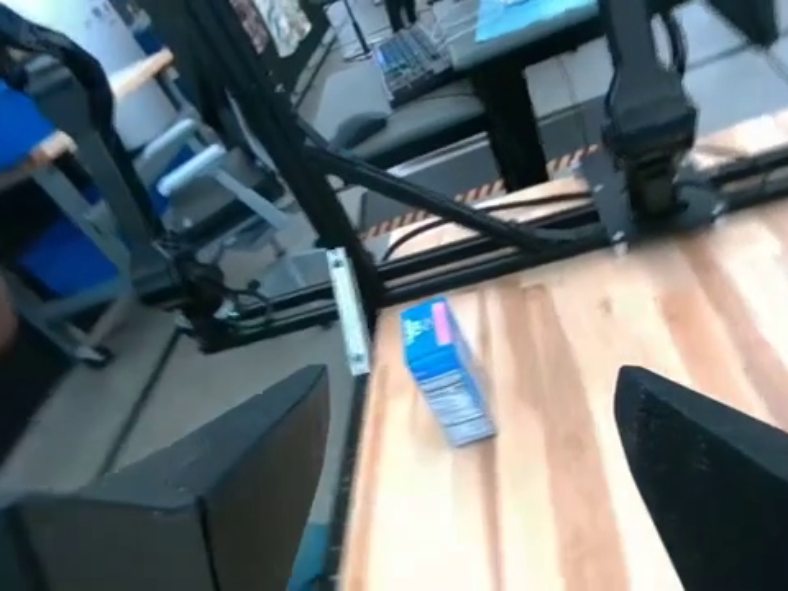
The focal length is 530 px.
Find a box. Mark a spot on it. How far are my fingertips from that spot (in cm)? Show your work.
Where the fingertips would meet: pixel (479, 390), depth: about 10.9 cm
Box: pixel (440, 361), depth: about 43.3 cm
Ahead = object depth - fingertip depth = 43.3 - 10.9 = 32.4 cm
Right of the fingertips: about 0.0 cm
Down from the fingertips: about 3.2 cm
Distance = sqrt(ahead^2 + right^2 + down^2) = sqrt(32.4^2 + 0.0^2 + 3.2^2) = 32.6 cm
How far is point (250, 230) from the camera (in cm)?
214.5
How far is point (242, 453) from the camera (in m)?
0.068
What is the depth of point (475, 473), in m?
0.480
